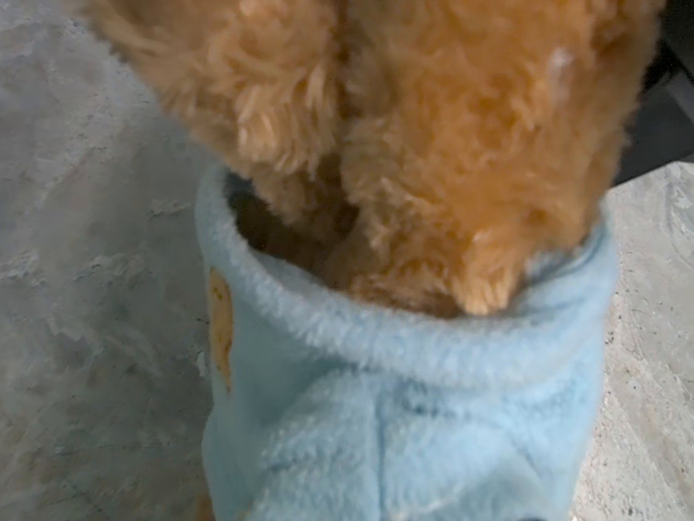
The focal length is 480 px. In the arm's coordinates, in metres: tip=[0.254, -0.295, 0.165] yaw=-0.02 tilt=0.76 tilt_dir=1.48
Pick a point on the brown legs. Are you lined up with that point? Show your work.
Brown legs: at (428, 44)
Where the gripper would land, going straight down: (394, 508)
Offset right in the picture ~ 0.001 m
Offset up in the picture ~ 0.064 m
Picture right, in the arm's axes = (cos(yaw), sin(yaw)) = (cos(-0.02), sin(-0.02)) = (1.000, -0.020)
Picture up, in the arm's axes = (-sin(yaw), cos(yaw)) = (0.020, 1.000)
Move = offset right * picture right + offset up * picture up = 0.001 * (1.000, -0.020) + 0.064 * (0.020, 1.000) = (0.002, 0.064) m
Goal = tip + move = (0.254, -0.295) + (0.002, 0.064) = (0.256, -0.231) m
Distance to move = sqrt(0.002**2 + 0.064**2) = 0.064 m
Lined up (within 0.02 m)? 0.064 >= 0.02, so no
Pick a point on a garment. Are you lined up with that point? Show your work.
Garment: at (392, 418)
Where the gripper would land, going straight down: (394, 508)
Offset right in the picture ~ -0.002 m
Offset up in the picture ~ 0.017 m
Picture right, in the arm's axes = (cos(yaw), sin(yaw)) = (cos(-0.02), sin(-0.02)) = (1.000, -0.020)
Picture up, in the arm's axes = (-sin(yaw), cos(yaw)) = (0.020, 1.000)
Move = offset right * picture right + offset up * picture up = -0.002 * (1.000, -0.020) + 0.017 * (0.020, 1.000) = (-0.002, 0.017) m
Goal = tip + move = (0.254, -0.295) + (-0.002, 0.017) = (0.252, -0.278) m
Distance to move = sqrt((-0.002)**2 + 0.017**2) = 0.017 m
Lined up (within 0.02 m)? 0.017 < 0.02, so yes
